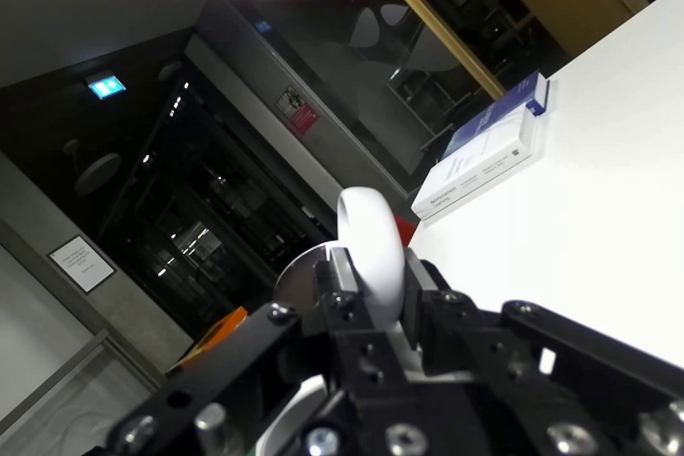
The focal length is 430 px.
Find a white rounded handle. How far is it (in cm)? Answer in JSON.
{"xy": [367, 223], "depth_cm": 16.0}
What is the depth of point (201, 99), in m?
5.064
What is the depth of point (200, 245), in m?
6.369
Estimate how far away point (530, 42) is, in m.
4.766
